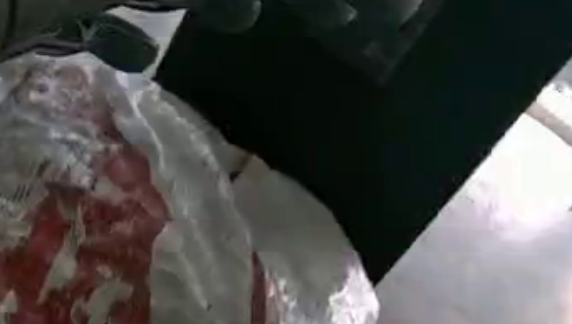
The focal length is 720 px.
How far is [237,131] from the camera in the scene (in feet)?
1.05

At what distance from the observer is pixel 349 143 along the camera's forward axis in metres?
0.30

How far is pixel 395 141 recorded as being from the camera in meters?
0.29

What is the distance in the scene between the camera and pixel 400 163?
0.954 feet

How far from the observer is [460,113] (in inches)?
10.86

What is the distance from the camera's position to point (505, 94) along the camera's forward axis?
267mm

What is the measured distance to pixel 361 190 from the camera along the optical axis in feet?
0.98

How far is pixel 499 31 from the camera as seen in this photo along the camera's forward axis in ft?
0.86

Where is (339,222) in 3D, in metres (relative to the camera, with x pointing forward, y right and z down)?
(0.306, 0.022, 0.026)

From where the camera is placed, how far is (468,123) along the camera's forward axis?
275 mm

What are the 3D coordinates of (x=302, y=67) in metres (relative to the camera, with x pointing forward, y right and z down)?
(0.301, 0.006, -0.039)
